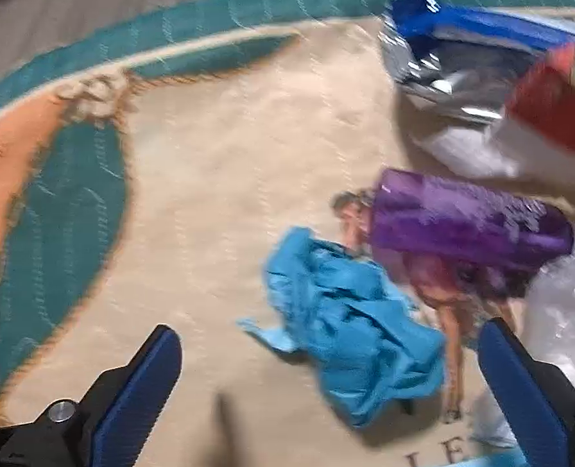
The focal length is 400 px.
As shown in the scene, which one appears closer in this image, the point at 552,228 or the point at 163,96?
the point at 552,228

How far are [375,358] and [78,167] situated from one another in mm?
159

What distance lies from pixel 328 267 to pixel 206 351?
5.9 centimetres

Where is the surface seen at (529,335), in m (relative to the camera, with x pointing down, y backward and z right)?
(0.038, -0.120, 0.086)

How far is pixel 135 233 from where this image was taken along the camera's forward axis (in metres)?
0.167

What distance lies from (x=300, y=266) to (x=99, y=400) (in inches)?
3.15

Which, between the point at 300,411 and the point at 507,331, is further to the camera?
the point at 300,411

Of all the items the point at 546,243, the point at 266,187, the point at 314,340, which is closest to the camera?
the point at 314,340

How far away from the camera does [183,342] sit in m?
0.151

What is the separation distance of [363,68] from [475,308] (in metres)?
0.131

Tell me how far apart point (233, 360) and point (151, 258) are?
56 millimetres

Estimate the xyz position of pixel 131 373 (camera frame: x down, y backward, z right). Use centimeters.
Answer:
(3.5, -9.0, -4.0)

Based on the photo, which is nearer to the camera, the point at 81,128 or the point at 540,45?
the point at 540,45

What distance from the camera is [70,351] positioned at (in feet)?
0.488

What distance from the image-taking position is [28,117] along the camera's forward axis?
178mm

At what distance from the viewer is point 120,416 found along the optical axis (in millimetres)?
77

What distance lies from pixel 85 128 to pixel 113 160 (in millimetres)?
27

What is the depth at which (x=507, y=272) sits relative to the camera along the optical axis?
15.7 centimetres

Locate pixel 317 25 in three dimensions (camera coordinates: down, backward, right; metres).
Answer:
(-0.113, -0.193, 0.014)

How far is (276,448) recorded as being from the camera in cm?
13.6

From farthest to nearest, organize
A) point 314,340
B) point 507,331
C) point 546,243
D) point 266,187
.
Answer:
1. point 266,187
2. point 546,243
3. point 314,340
4. point 507,331

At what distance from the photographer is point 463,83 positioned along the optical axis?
0.489ft

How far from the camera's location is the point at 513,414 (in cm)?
8.1
